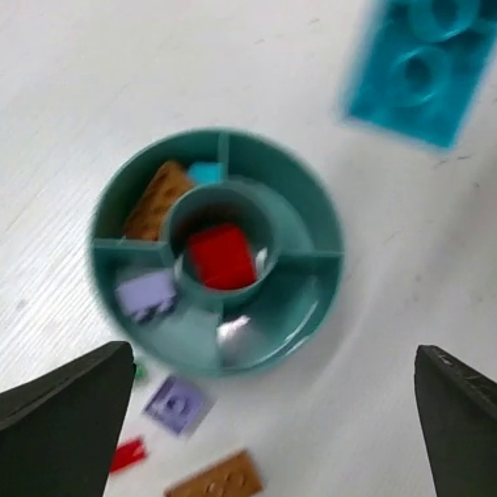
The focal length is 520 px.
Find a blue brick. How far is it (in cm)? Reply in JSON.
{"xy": [428, 55], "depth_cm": 12.5}
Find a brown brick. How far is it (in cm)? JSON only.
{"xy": [158, 199], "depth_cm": 33.2}
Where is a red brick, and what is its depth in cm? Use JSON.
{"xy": [222, 255], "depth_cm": 31.2}
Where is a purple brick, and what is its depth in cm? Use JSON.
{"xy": [148, 294], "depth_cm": 32.3}
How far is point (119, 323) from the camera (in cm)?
29.8
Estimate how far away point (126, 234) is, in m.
0.35
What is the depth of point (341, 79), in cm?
43.1
